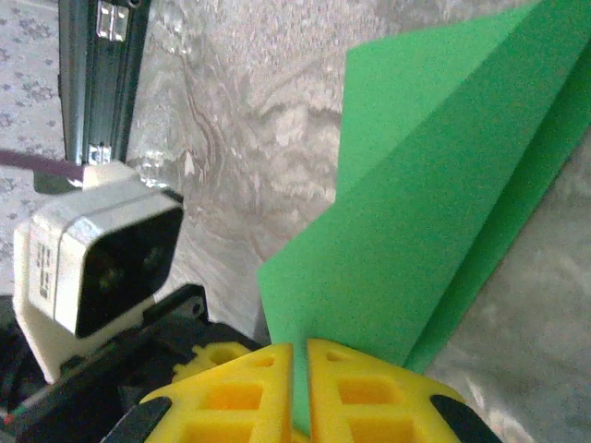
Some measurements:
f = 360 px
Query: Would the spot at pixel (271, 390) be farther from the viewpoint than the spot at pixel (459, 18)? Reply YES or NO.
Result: NO
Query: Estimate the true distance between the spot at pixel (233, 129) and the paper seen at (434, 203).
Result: 0.144 metres
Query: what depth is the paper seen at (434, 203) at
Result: 0.080 metres
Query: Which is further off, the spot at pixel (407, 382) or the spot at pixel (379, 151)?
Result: The spot at pixel (379, 151)
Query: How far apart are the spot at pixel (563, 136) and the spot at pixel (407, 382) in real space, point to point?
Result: 0.057 metres
